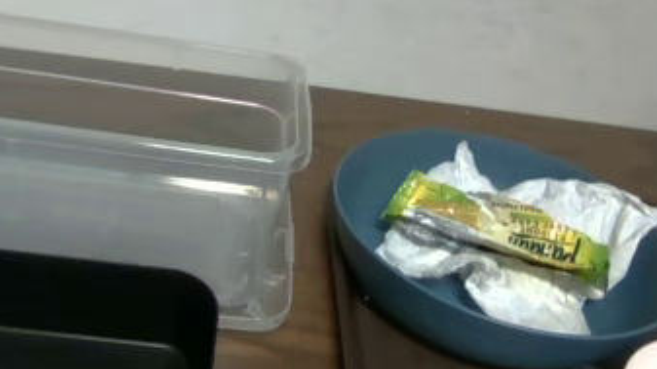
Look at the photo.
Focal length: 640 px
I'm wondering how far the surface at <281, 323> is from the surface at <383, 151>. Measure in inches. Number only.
5.7
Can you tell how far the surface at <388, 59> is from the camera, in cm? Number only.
61.3
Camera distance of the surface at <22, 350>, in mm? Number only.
288
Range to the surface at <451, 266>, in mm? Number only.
376
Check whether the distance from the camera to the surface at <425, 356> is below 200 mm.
no
